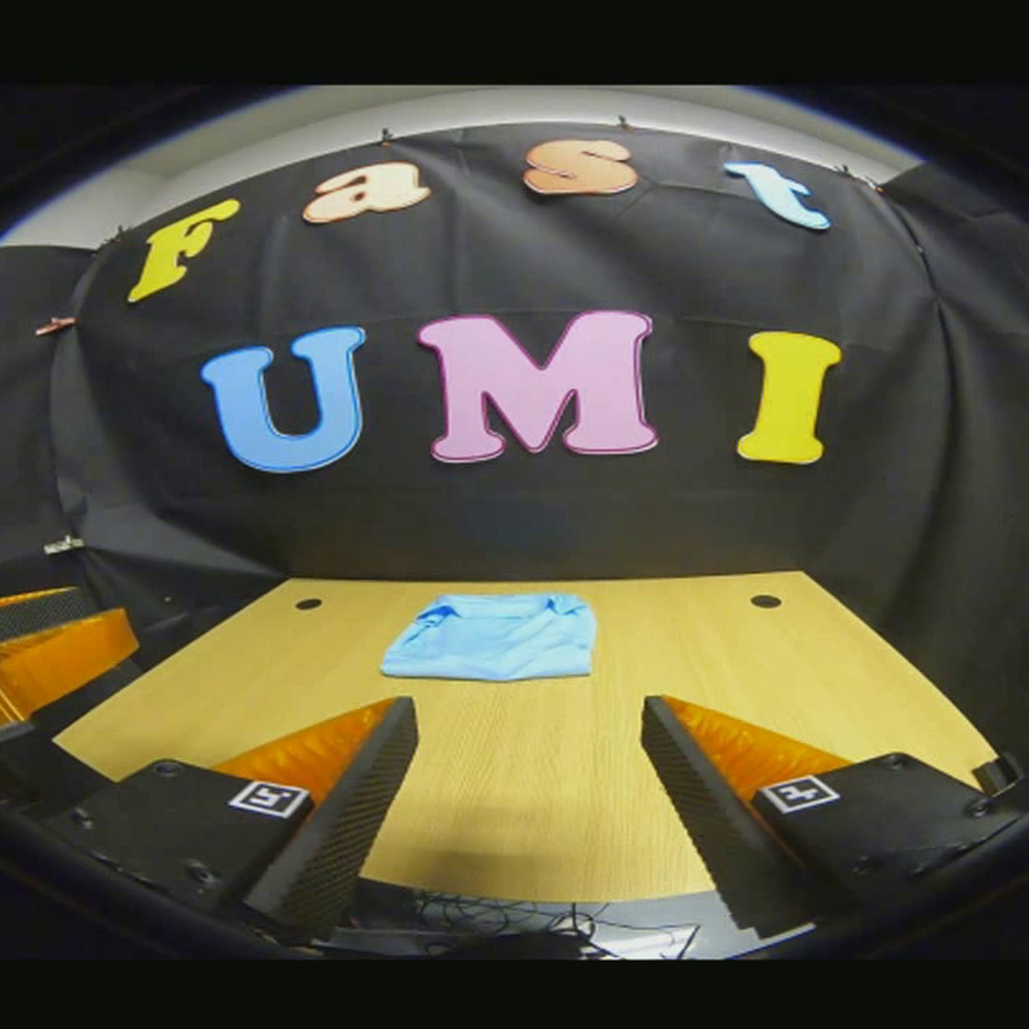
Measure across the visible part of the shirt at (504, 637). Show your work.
Actual size ~ 32.3 cm
Opposite edges: (396, 639), (594, 636)
Size in the image = sqrt((594 - 396)**2 + (639 - 636)**2) = 198 px
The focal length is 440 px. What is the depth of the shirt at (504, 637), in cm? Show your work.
Distance from the camera = focal length * actual size / size in the image = 440 * 32.3 / 198 = 71.8 cm
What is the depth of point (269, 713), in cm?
51.7
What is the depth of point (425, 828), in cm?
32.7
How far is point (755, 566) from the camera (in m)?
0.83
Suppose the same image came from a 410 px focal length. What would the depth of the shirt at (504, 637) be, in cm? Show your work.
Distance from the camera = focal length * actual size / size in the image = 410 * 32.3 / 198 = 66.9 cm
